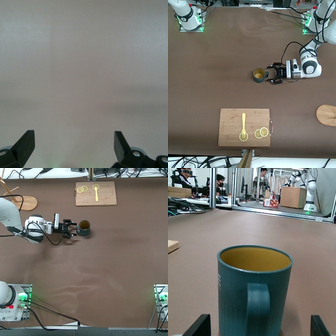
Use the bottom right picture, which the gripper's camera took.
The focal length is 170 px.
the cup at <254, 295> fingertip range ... 40 millimetres.
